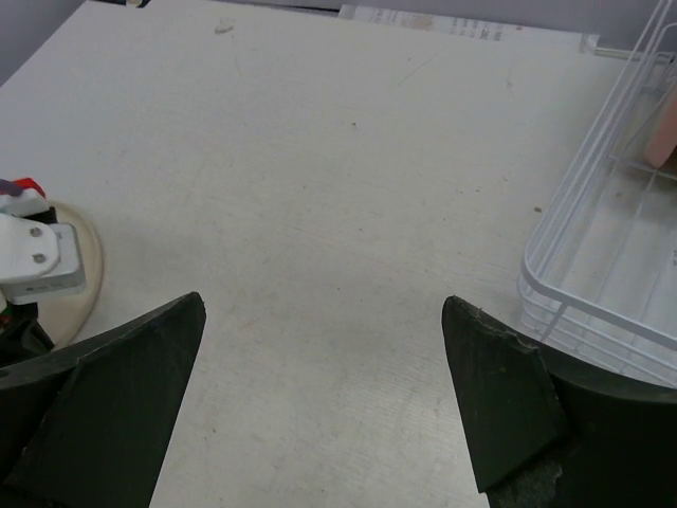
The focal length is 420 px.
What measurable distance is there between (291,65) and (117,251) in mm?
299

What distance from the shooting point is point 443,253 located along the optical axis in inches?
14.53

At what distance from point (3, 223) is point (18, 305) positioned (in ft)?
0.192

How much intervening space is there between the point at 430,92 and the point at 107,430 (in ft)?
1.497

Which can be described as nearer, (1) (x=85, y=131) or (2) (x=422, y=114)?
(2) (x=422, y=114)

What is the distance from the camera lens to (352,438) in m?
0.311

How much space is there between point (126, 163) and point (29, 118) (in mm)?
186

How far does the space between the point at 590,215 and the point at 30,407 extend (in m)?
0.411

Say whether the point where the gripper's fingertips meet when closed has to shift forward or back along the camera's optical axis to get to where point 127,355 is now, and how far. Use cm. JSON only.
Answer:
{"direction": "back", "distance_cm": 5.1}

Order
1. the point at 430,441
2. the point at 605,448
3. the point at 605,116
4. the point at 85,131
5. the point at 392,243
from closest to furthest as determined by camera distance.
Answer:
1. the point at 605,448
2. the point at 430,441
3. the point at 392,243
4. the point at 605,116
5. the point at 85,131

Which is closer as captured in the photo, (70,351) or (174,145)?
(70,351)

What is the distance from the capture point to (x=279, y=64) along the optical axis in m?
0.513

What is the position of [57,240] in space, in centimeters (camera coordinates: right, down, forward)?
(-16.9, -1.2, 24.6)

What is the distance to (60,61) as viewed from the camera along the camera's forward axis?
57.9 centimetres

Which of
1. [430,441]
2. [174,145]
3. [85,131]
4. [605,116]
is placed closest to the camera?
[430,441]

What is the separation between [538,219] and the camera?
14.62 inches

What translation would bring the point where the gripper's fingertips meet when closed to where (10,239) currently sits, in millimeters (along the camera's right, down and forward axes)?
(-181, -28, 83)

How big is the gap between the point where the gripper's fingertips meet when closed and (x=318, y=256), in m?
0.236

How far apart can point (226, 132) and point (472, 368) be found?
0.428 meters

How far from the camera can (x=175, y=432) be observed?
1.084 feet

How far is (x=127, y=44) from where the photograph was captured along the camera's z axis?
57.5 cm

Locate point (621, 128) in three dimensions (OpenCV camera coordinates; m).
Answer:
(0.278, -0.129, 0.403)

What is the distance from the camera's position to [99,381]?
0.087m

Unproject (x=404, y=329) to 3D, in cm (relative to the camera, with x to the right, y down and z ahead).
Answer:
(5.4, 5.7, 34.3)

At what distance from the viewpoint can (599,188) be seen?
1.236 ft

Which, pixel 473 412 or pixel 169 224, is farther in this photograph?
pixel 169 224

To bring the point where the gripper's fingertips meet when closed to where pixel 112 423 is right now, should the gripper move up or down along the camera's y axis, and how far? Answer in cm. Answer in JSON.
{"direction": "down", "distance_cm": 2.0}
